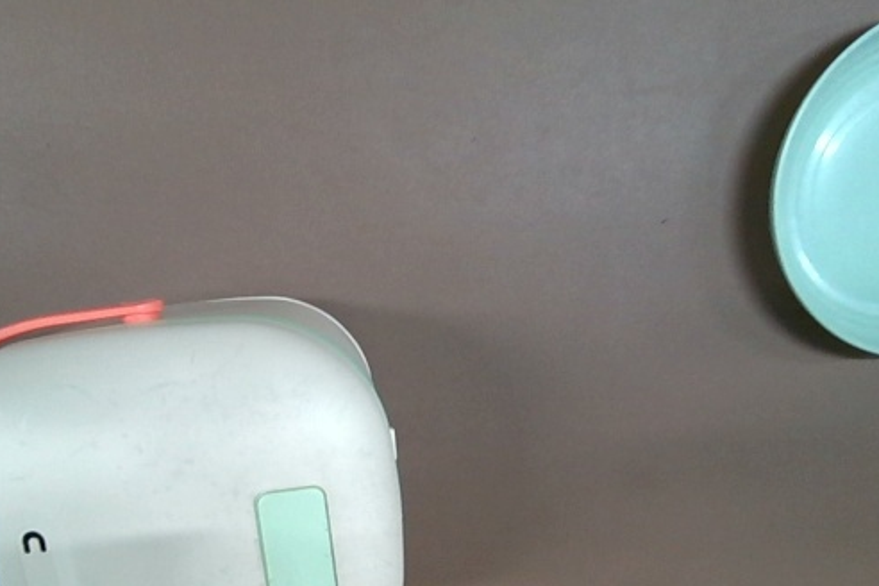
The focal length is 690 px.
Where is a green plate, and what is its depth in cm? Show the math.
Pixel: (869, 181)
Edge pixels: (853, 43), (853, 345)
Span in pixels = 345 - 43 = 302 px
Real span: about 16.7 cm
Depth = focal length * real span / span in pixels = 690 * 16.7 / 302 = 38.2 cm
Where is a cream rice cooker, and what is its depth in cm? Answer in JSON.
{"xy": [134, 531], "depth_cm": 24.3}
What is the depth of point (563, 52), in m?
0.386
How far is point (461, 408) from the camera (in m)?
0.427
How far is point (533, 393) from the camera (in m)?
0.427
